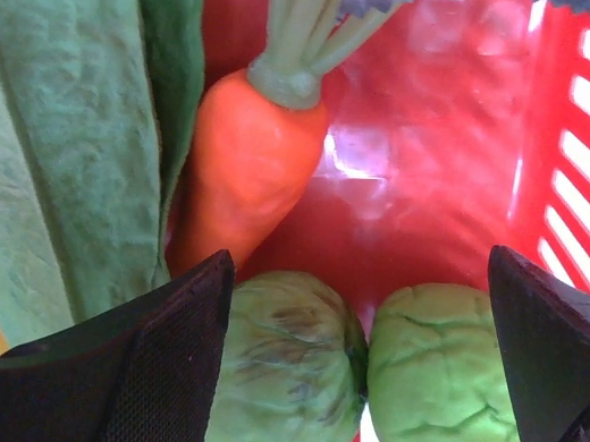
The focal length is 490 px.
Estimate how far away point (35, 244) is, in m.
0.130
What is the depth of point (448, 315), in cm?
16.7
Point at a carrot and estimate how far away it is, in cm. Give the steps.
Pixel: (261, 119)
Opposite edges: (216, 83), (326, 131)
Size in pixels = √((326 - 216)² + (131 - 83)²) = 120 px
Actual size ≈ 3.5 cm
Depth = focal length · actual size / size in pixels = 490 · 3.5 / 120 = 14.3 cm
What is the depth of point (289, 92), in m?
0.142
